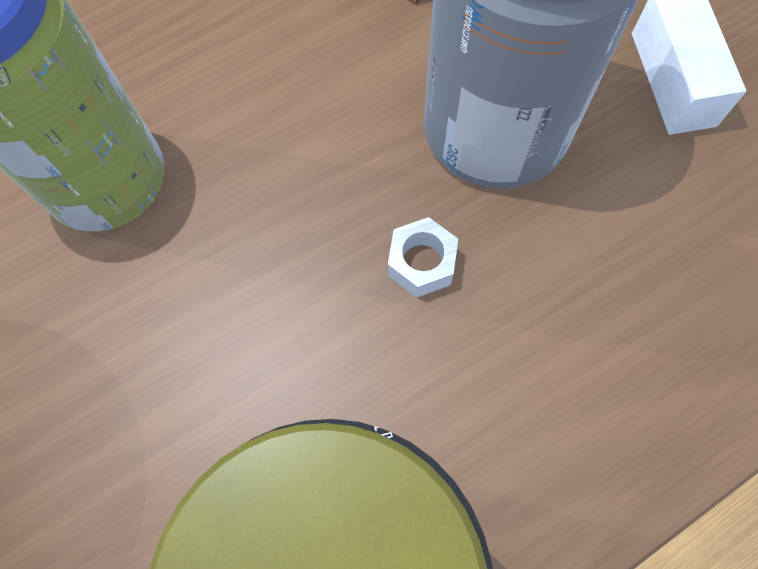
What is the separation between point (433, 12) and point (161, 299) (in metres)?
0.19

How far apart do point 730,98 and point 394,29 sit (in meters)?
0.18

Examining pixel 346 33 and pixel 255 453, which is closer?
pixel 255 453

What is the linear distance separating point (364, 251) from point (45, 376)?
16.8 centimetres

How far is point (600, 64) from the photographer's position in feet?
0.89

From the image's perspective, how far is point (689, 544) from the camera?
3.109ft

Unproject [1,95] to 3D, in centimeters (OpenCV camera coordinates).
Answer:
(-13.5, -6.7, 24.2)

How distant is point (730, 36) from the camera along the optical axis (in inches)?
15.27

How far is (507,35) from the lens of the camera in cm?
24.5

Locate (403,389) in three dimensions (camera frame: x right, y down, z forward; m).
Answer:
(0.012, 0.050, 0.325)

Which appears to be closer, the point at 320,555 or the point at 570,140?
the point at 320,555

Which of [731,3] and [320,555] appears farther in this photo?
[731,3]

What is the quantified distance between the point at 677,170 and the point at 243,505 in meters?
0.30

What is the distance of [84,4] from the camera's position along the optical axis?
1.325 ft

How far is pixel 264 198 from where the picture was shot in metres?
0.36

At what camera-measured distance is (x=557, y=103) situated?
0.28m

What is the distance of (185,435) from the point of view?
32.0 centimetres

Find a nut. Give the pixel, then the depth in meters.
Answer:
(426, 238), 0.340 meters
